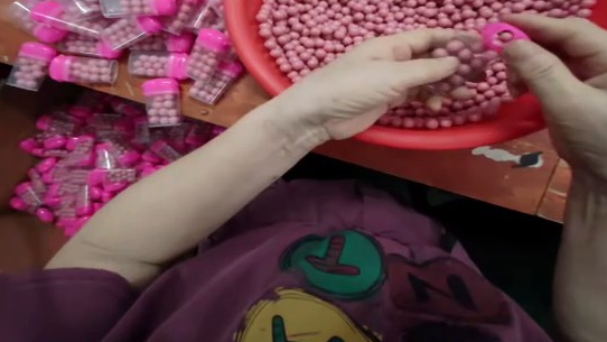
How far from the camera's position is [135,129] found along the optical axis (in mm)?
655

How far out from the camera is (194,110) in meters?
0.393

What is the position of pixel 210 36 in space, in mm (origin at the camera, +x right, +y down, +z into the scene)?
(-95, -180, 331)

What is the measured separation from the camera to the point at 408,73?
0.207 metres

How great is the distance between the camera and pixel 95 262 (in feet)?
0.916

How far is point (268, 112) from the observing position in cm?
22.5

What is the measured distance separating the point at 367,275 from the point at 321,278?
0.039m

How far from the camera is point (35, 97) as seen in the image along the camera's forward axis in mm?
601

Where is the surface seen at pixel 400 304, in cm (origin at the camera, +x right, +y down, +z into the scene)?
(6.3, 11.2, 26.0)

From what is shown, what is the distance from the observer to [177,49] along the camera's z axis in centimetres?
36.3

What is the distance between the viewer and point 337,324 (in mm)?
231

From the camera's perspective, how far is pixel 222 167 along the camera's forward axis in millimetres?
250

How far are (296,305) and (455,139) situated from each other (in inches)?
7.19

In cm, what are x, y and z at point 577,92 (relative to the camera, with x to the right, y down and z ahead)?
(15.2, -5.7, 18.7)

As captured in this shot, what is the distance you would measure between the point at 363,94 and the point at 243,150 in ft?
0.311
